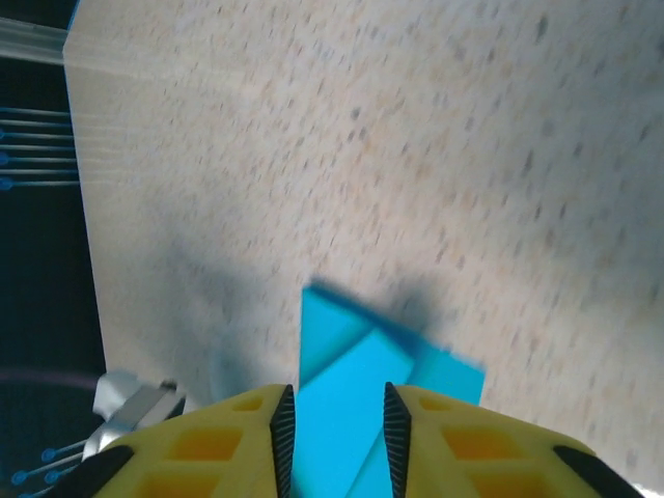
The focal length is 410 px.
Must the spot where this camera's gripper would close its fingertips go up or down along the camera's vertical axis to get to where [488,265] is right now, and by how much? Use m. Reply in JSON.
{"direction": "up", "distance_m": 0.031}

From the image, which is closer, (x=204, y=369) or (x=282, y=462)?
(x=282, y=462)

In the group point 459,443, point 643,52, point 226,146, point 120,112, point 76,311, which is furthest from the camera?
point 76,311

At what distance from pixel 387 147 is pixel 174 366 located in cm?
31.5

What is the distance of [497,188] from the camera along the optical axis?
0.12 meters

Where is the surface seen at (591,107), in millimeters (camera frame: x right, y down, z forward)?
(64, -36, 100)

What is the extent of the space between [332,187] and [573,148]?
9.6 cm

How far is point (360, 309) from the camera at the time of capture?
174 mm

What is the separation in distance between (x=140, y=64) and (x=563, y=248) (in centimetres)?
36.8

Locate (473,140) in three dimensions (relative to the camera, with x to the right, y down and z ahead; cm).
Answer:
(4.3, -3.5, 12.5)

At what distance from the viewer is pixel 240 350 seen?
267 millimetres

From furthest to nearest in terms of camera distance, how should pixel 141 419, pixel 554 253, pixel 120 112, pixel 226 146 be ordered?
pixel 120 112 → pixel 226 146 → pixel 141 419 → pixel 554 253

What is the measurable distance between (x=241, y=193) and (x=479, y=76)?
6.11 inches

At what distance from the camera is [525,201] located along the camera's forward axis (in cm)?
11.6

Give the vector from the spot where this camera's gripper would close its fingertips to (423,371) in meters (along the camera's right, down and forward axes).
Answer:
(0.032, 0.009, 0.056)

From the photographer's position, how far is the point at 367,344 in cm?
16.4

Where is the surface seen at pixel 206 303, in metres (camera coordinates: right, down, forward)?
(-0.093, 0.037, 0.300)

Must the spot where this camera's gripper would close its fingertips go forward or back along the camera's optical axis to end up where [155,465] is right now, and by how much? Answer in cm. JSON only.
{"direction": "back", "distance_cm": 3.5}

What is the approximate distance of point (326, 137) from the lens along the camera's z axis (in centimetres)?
17.7

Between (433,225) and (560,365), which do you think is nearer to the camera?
(560,365)

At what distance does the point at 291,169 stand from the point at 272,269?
0.06 meters

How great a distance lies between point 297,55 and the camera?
18.5cm

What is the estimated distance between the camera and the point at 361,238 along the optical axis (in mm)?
168

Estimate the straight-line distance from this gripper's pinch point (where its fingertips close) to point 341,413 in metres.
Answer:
0.10

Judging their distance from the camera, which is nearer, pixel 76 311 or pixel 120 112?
pixel 120 112

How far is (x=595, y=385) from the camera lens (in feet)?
0.35

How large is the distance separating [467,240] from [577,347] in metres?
0.04
